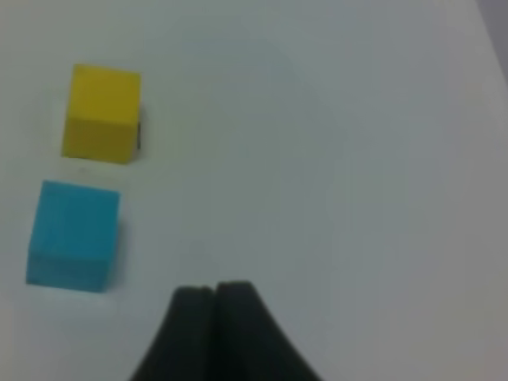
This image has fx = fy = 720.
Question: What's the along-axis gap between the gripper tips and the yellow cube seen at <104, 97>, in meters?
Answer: About 0.284 m, forward only.

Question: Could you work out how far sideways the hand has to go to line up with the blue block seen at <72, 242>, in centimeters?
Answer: Just about 5.0 cm left.

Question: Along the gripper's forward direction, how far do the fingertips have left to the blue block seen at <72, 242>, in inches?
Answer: About 8.1 in along the axis.

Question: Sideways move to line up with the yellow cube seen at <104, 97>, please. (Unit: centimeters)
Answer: I'd say 3.9 cm left.

